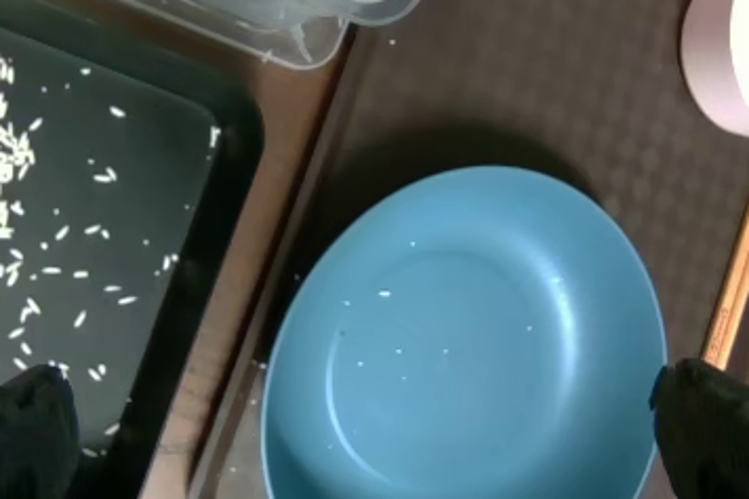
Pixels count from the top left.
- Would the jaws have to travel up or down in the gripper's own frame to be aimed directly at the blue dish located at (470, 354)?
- In the gripper's own frame, pointing straight at the blue dish located at (470, 354) requires the gripper to move down.
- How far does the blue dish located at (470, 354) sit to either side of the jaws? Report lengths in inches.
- The horizontal offset in the image from the tool tip to the blue dish located at (470, 354) is 2.1 in right.
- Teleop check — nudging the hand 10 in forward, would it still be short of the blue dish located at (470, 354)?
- no
